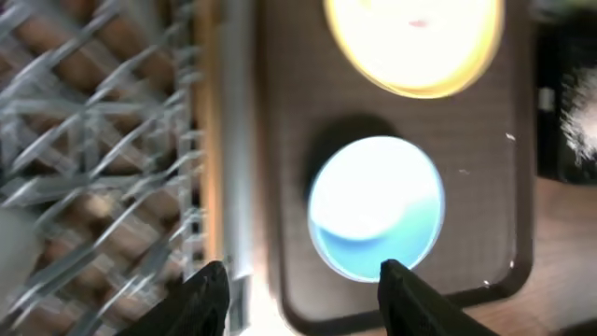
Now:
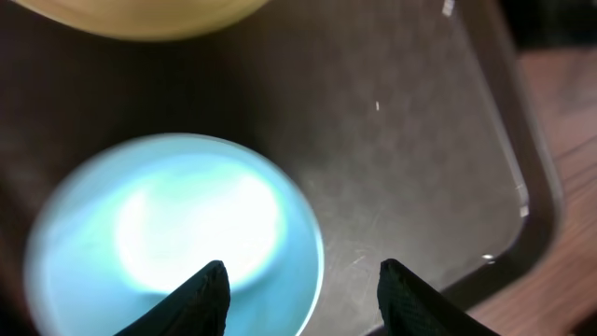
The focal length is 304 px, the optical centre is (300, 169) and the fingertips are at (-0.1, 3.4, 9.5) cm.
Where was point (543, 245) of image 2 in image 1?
[520, 285]
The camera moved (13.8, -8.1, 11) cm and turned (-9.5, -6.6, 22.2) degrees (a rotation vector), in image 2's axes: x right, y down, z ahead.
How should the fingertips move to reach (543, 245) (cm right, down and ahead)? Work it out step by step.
Match in image 1: (520, 285)
Lens distortion: small
Without the rotation = (520, 285) rotated by (9.5, 6.6, -22.2) degrees = (592, 137)
Shift in y = 137 - 245 = -108 px
Pixels from centre = 137 - 169 = -32 px
Depth = (focal length · move down - pixels from centre · move ahead) / shift = (304 · (-8.1) - (-32) · 11) / (-108) = (-2462.4 - (-352)) / (-108) = -2110.4 / (-108) = 19.5 cm
Right of the camera ≈ 15.8 cm
Down from the camera ≈ 4.9 cm
Offset = (right, down, depth) - fingertips = (15.8, 4.9, 19.5) - (-0.1, 3.4, 9.5) = (15.9, 1.5, 10.0) cm
Between the fingers? no
